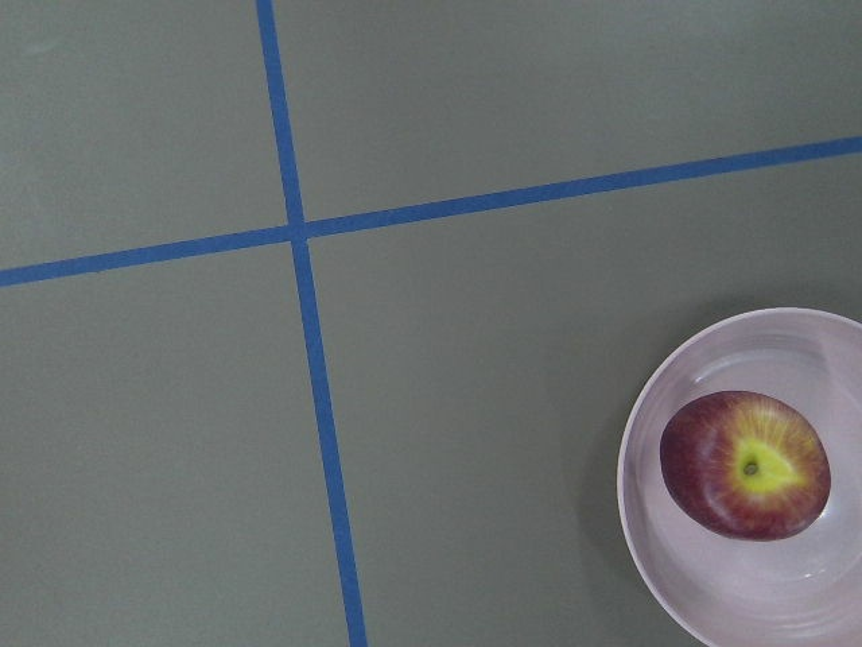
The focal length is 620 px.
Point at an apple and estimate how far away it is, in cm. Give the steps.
Location: (744, 458)
Edges: (745, 391), (745, 538)
Size in pixels = 538 − 391 = 147 px
Actual size ≈ 7.1 cm
Distance from the camera = focal length × actual size ÷ size in pixels = 620 × 7.1 ÷ 147 = 29.9 cm
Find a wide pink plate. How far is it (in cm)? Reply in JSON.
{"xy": [785, 592], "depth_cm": 36.4}
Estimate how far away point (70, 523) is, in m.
0.370
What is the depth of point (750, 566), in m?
0.367
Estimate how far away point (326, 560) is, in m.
0.369
